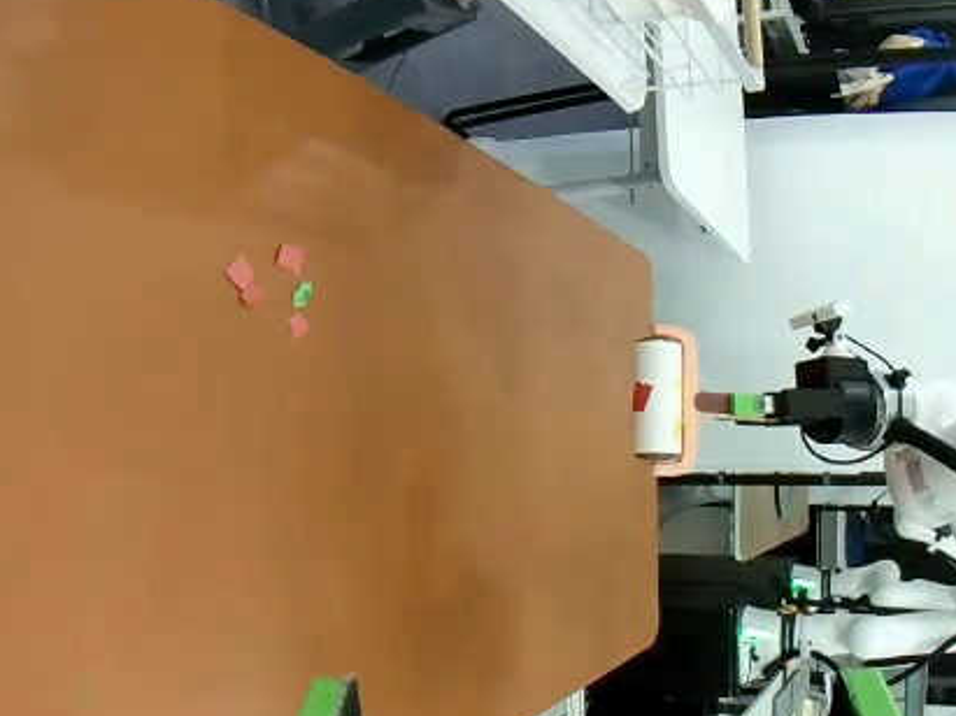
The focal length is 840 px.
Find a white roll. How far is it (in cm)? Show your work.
Pixel: (659, 356)
Opposite edges: (658, 340), (658, 459)
Size in pixels = 459 - 340 = 119 px
Real size: about 10.4 cm
Distance from the camera = focal length * real size / size in pixels = 840 * 10.4 / 119 = 73.4 cm
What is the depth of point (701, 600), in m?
1.953
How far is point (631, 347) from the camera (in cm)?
118.7
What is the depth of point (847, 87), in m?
2.605
